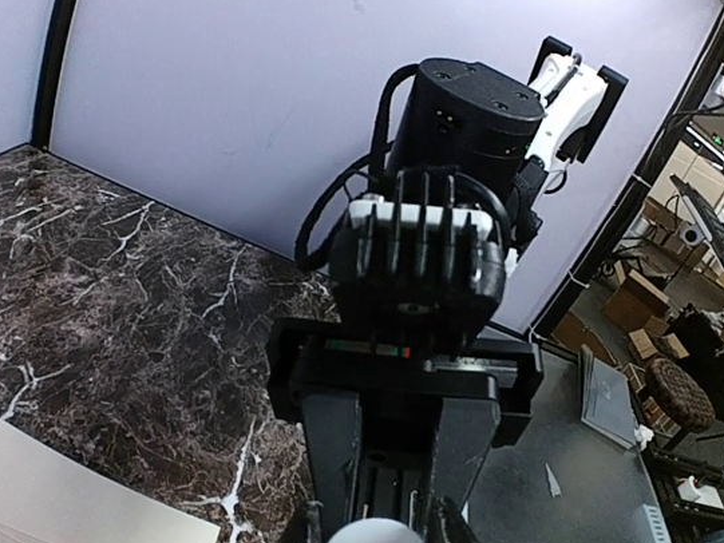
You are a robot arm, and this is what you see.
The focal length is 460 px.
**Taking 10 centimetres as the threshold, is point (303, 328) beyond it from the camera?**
yes

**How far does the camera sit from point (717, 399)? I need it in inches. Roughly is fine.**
104

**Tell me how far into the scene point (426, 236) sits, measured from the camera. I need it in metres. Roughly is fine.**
0.09

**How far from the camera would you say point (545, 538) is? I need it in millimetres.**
437

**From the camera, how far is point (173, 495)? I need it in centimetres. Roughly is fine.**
33

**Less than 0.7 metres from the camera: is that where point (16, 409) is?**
yes

